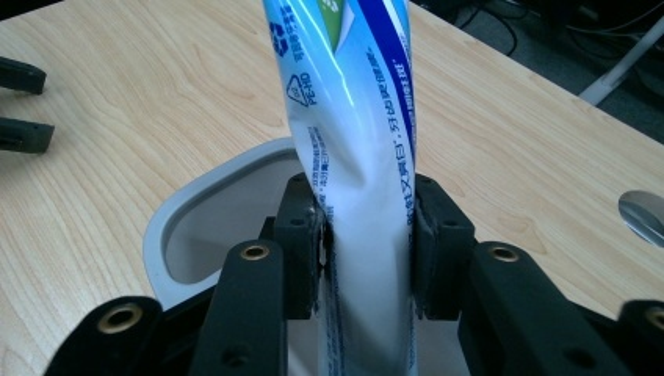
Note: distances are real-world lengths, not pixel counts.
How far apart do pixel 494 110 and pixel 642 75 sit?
1581mm

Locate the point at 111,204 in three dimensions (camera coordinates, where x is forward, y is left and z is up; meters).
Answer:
(0.240, 0.156, -0.012)

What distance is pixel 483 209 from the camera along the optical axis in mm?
252

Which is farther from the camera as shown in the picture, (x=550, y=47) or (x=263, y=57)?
(x=550, y=47)

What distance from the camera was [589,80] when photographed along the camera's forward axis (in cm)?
133.2

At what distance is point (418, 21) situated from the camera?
1.234ft

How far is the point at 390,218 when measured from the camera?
8.0 cm

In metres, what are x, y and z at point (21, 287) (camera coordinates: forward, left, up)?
(0.205, 0.188, -0.061)

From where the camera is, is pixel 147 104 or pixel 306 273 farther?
pixel 147 104

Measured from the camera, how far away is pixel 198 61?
0.323 m

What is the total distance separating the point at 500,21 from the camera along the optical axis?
1512 millimetres

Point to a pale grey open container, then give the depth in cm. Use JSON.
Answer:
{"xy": [168, 227], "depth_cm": 11.5}

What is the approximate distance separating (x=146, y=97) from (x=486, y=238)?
29.9 cm

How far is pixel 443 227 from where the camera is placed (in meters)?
0.075

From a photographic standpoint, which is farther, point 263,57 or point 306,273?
point 263,57

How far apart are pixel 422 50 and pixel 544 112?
0.427 ft

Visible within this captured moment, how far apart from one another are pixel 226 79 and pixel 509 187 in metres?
0.260

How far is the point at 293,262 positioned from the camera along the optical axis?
0.077 meters
